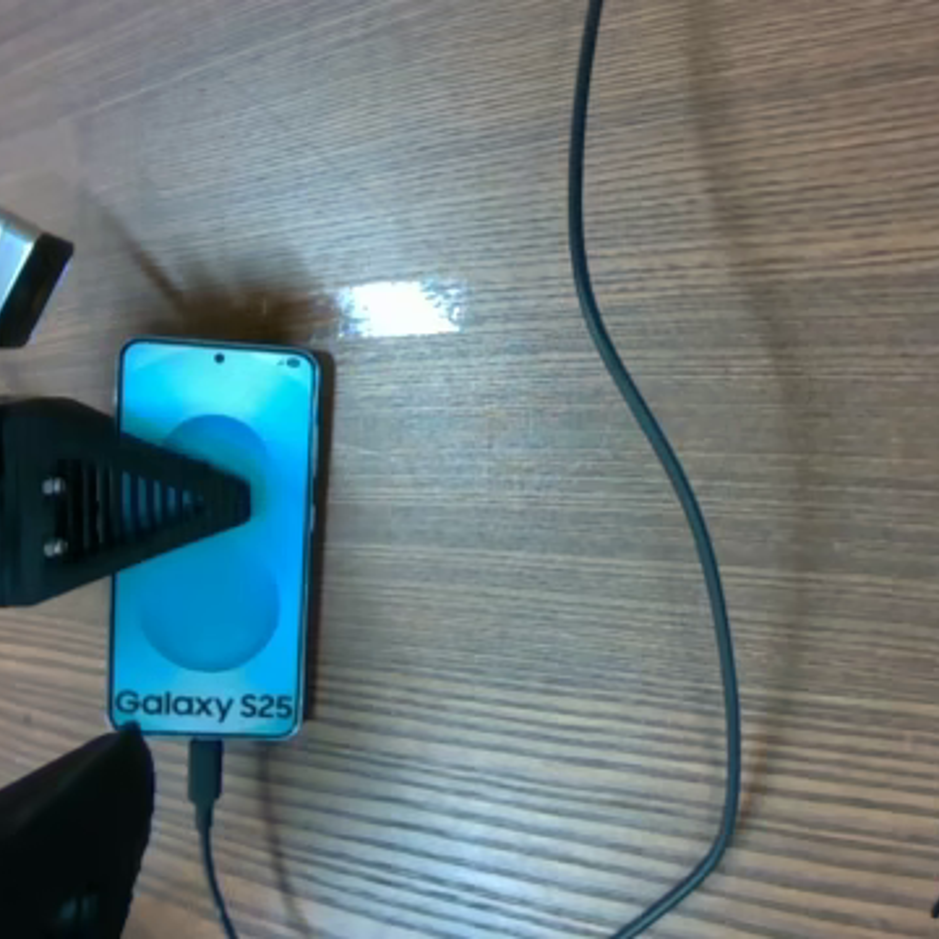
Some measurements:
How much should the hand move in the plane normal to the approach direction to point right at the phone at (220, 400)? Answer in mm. Left: 116 millimeters / down: 29 millimeters.
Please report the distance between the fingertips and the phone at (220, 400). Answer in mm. About 236 millimeters.
